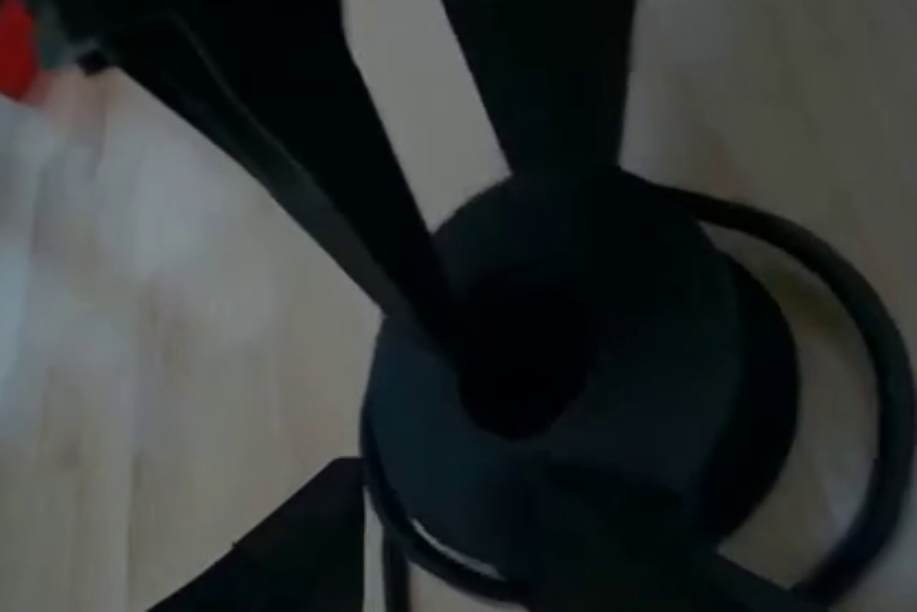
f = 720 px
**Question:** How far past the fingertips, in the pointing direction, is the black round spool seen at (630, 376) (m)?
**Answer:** approximately 0.006 m

